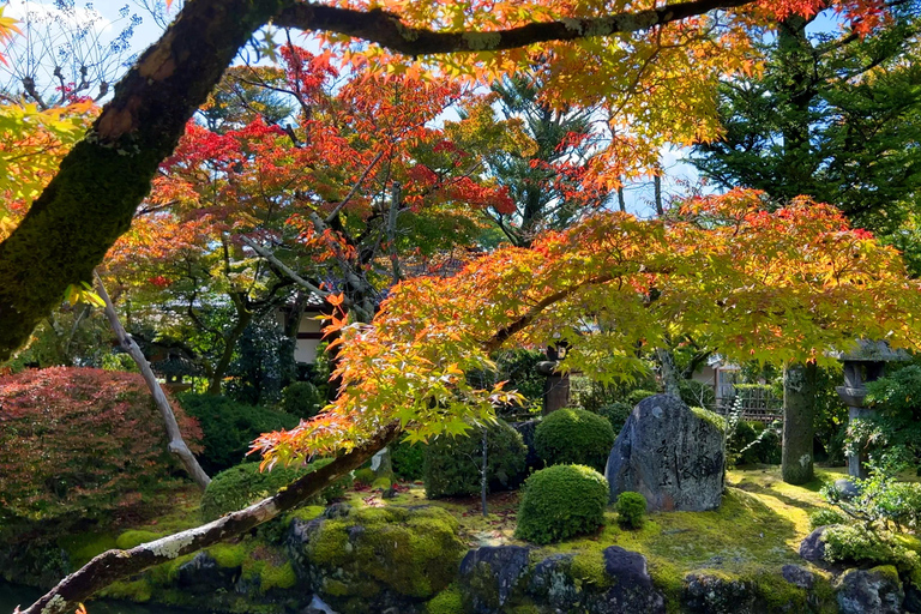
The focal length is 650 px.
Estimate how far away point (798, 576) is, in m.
5.824
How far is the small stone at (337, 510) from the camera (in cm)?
687.9
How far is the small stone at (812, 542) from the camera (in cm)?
630.1
